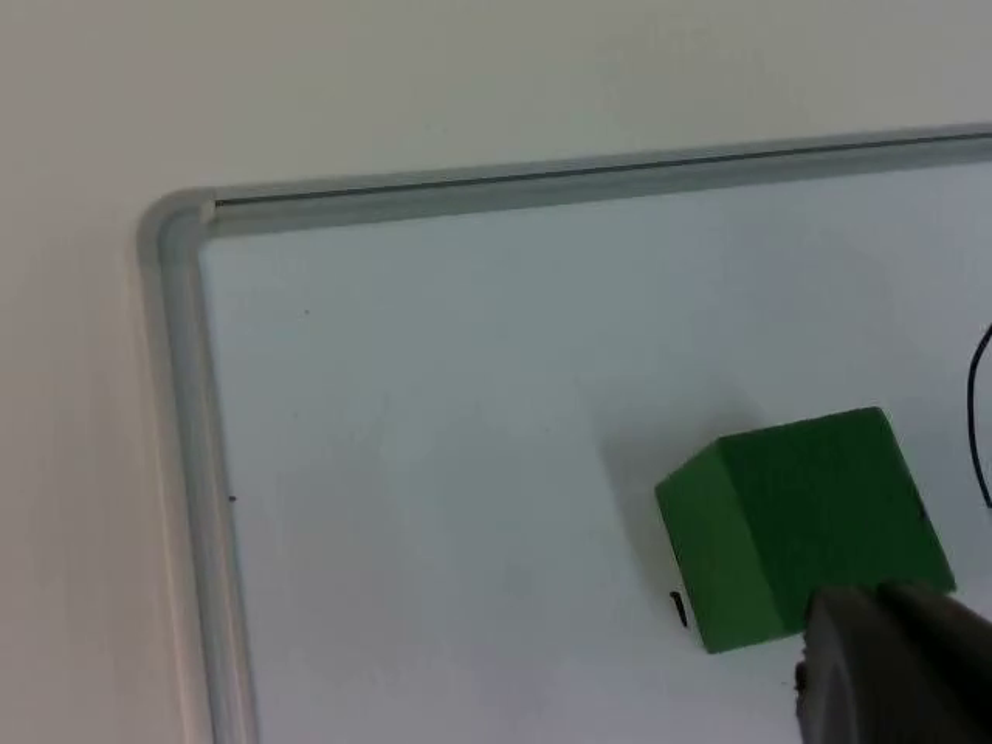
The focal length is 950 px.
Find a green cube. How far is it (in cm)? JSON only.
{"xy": [805, 526], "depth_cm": 23.5}
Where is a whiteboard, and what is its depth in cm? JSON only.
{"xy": [436, 467], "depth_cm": 28.6}
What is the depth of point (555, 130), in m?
0.344
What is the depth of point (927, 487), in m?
0.313
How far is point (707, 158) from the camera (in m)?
0.348
